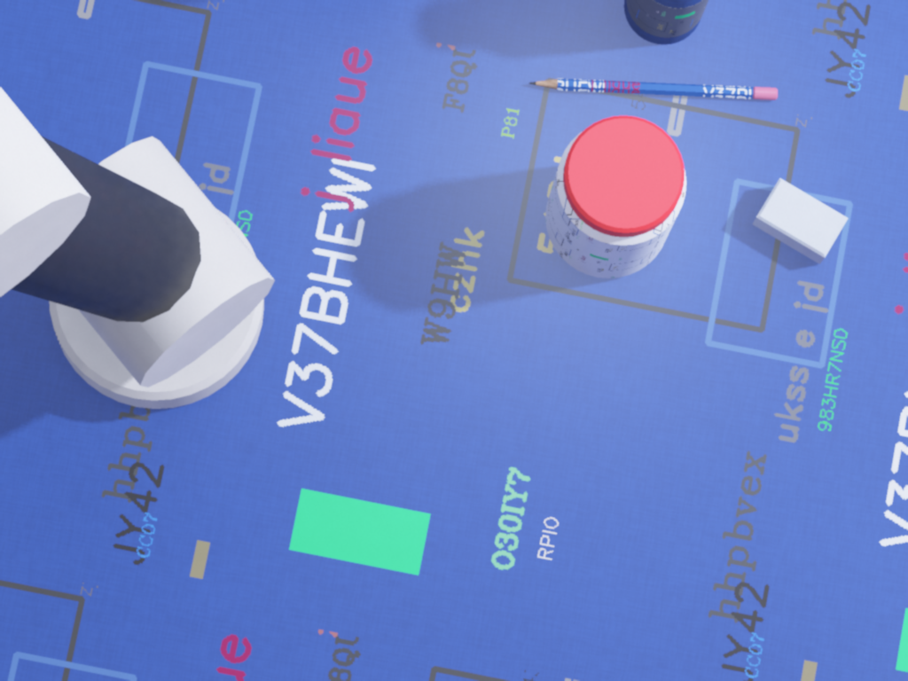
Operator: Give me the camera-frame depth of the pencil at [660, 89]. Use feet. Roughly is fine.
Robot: 6 ft
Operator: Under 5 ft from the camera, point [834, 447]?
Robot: no
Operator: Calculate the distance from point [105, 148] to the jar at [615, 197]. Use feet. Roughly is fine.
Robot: 1 ft
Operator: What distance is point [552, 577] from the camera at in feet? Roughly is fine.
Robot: 6 ft
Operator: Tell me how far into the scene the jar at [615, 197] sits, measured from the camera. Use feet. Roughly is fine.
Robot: 6 ft
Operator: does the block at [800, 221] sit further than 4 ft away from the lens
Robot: yes
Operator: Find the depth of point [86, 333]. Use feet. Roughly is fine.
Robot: 6 ft
